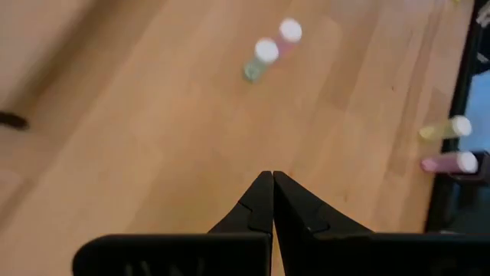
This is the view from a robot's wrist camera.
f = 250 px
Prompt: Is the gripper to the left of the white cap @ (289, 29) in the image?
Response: Yes

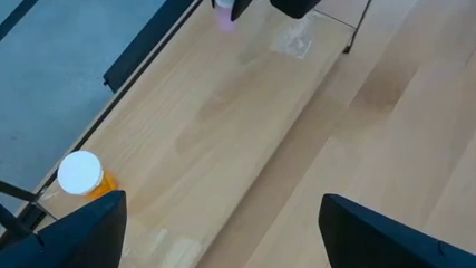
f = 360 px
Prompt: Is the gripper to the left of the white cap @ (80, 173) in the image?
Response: No

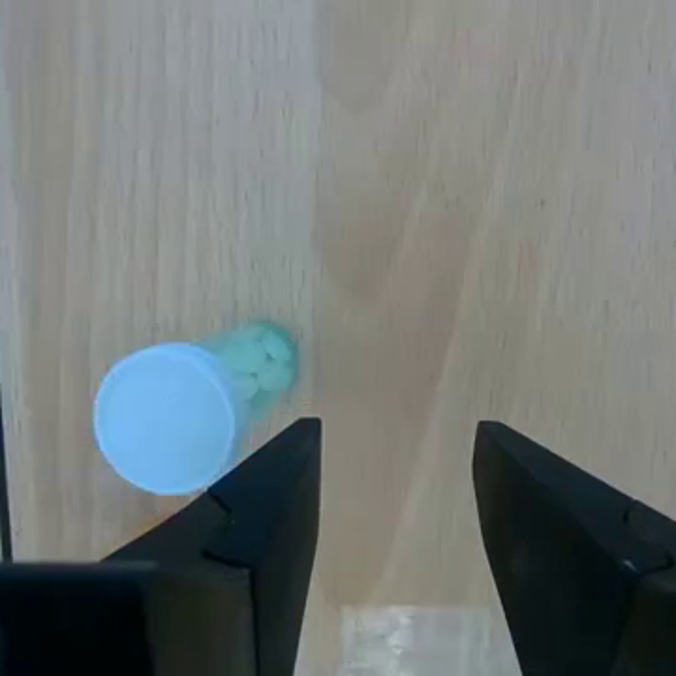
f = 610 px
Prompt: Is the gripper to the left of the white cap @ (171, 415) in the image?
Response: No

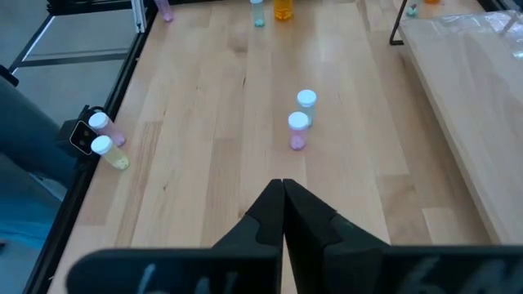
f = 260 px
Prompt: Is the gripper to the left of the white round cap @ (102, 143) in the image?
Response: No

